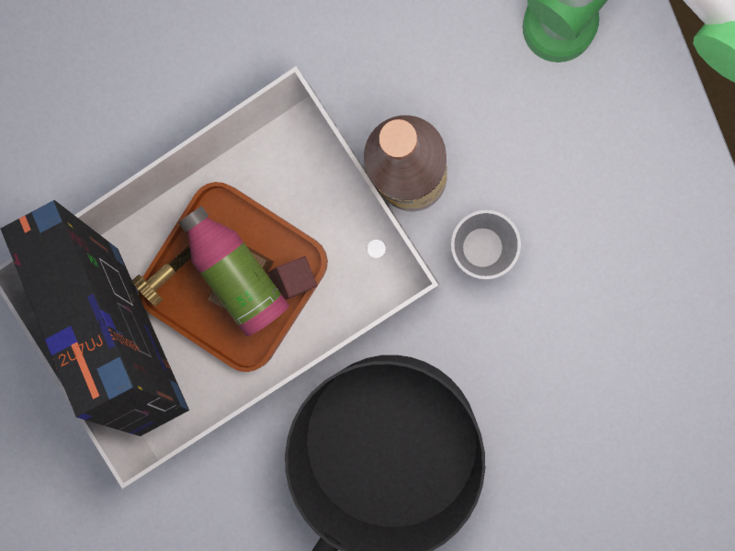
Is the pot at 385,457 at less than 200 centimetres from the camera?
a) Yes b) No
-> a
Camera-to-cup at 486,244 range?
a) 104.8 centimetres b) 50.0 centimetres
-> a
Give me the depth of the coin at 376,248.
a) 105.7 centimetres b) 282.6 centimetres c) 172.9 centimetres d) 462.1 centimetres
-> a
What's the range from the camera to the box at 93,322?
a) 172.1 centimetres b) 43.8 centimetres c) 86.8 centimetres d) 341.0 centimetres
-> c
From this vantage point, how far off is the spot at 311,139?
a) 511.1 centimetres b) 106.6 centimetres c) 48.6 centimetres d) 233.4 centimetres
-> b
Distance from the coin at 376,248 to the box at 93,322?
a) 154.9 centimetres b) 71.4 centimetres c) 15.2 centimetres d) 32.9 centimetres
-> d
